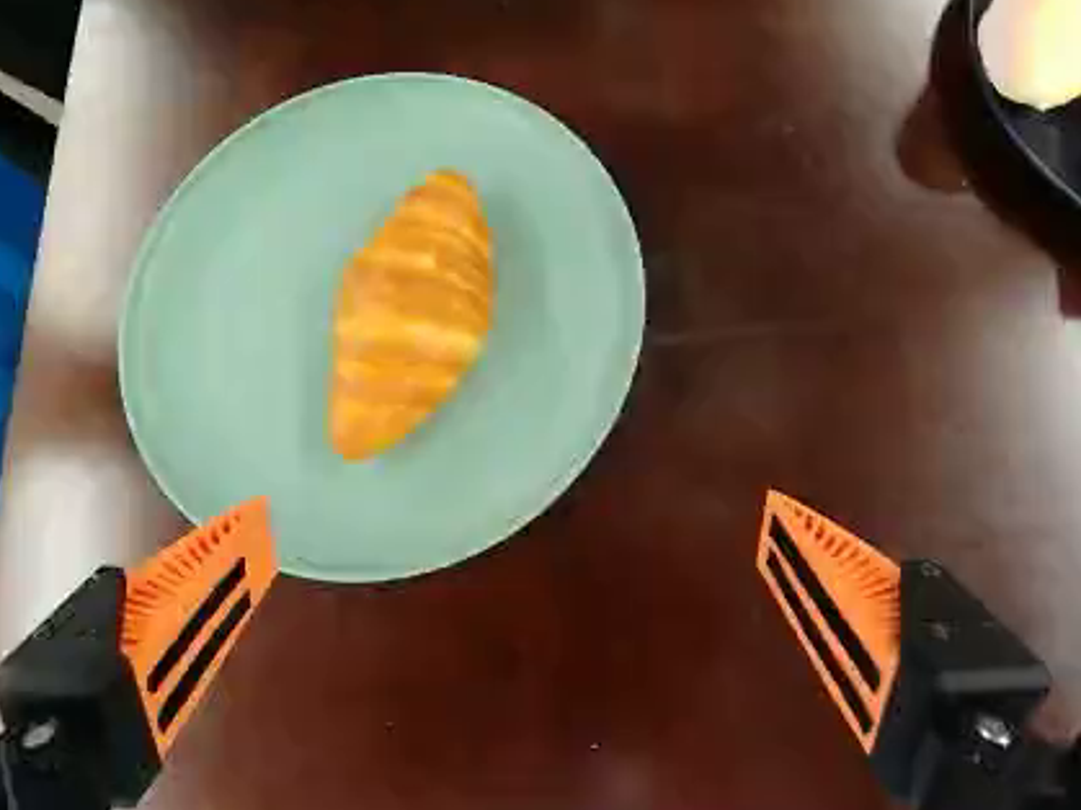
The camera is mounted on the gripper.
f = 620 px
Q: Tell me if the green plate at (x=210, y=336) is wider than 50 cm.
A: no
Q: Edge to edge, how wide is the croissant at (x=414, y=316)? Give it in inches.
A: about 2.7 in
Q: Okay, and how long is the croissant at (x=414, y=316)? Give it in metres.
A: about 0.117 m
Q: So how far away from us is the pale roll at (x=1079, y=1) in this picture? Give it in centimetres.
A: about 25.4 cm
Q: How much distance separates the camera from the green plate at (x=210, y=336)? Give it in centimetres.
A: about 31.0 cm
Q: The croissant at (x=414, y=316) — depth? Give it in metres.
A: about 0.261 m
